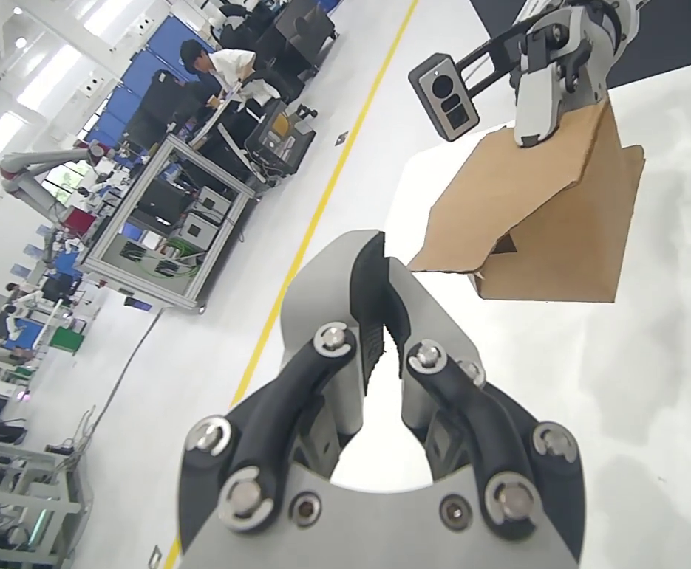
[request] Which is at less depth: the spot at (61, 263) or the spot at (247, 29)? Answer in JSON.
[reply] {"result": "spot at (247, 29)"}
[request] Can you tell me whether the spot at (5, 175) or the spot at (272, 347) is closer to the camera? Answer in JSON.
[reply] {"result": "spot at (272, 347)"}
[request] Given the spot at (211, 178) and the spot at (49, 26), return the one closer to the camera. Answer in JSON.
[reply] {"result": "spot at (211, 178)"}
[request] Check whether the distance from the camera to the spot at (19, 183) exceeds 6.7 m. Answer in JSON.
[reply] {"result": false}
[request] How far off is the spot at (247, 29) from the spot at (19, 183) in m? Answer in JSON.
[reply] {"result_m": 2.49}
